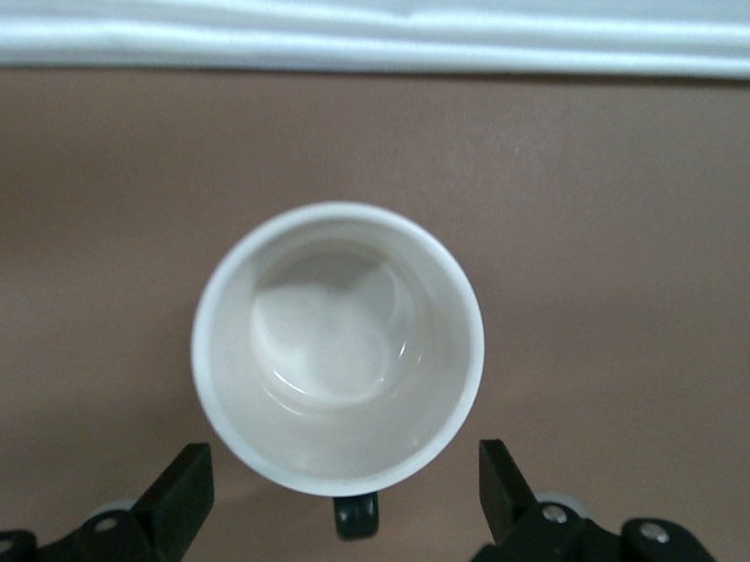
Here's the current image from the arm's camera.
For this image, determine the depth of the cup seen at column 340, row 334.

Around 22.6 centimeters

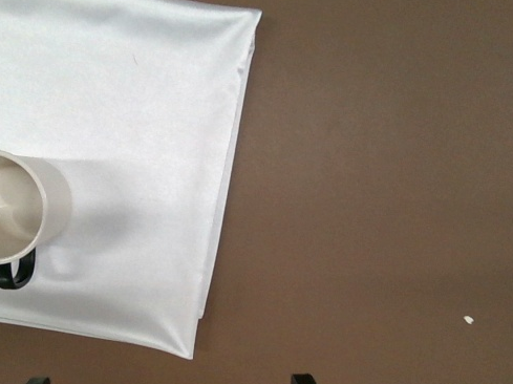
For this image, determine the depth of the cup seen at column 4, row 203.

Around 41.5 centimeters

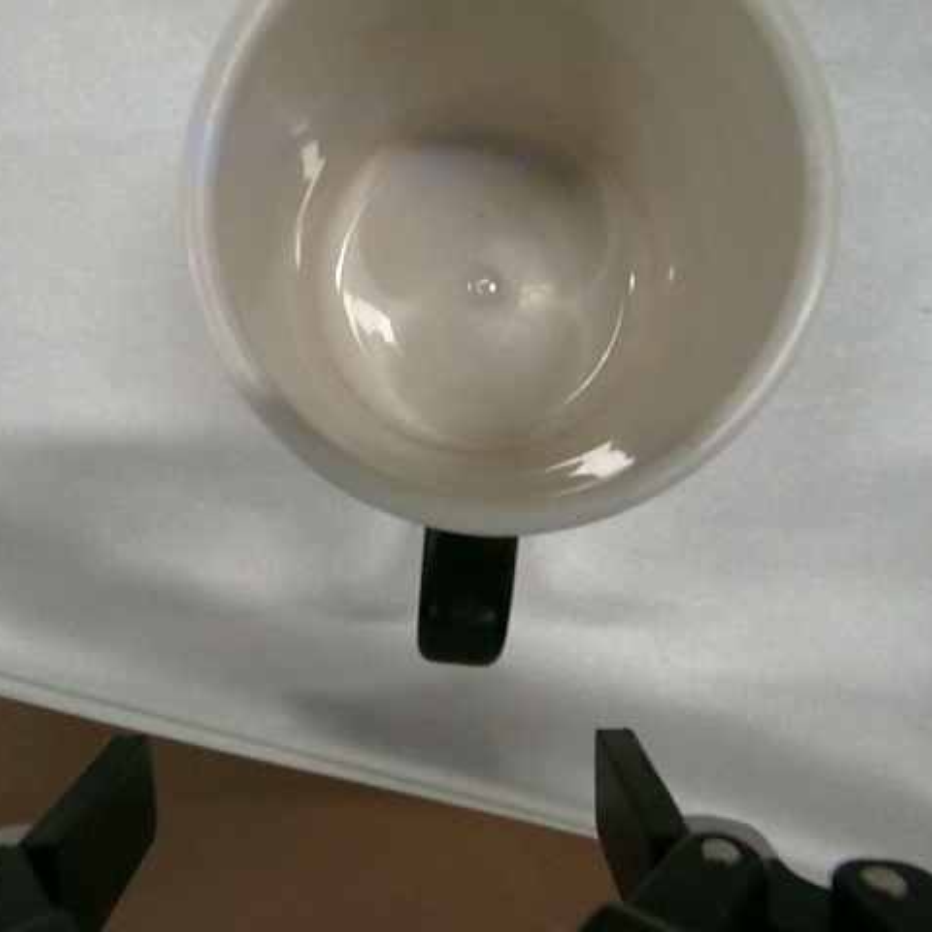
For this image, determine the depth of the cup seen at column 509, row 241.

Around 18.8 centimeters

